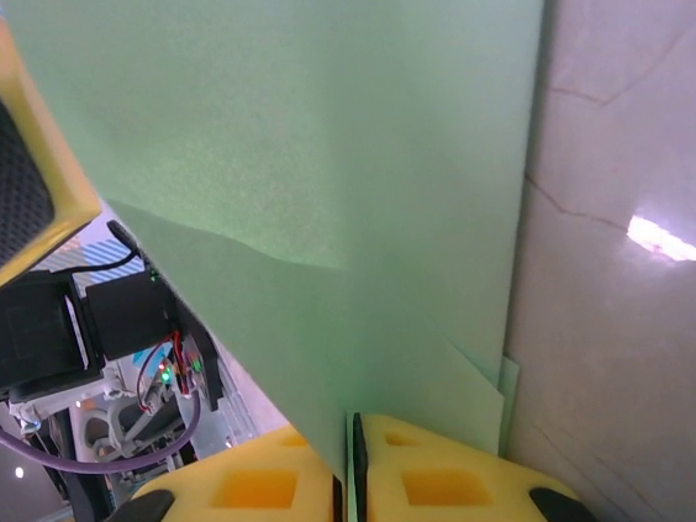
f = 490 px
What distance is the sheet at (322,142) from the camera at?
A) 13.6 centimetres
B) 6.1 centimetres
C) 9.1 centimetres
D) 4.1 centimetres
B
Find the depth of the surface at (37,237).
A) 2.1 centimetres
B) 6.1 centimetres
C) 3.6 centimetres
B
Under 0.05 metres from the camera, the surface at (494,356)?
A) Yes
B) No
B
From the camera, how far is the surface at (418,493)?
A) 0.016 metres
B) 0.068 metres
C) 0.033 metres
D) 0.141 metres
B
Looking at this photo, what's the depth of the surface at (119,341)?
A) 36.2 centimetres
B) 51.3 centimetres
A
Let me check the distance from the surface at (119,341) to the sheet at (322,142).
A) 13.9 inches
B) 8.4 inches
A
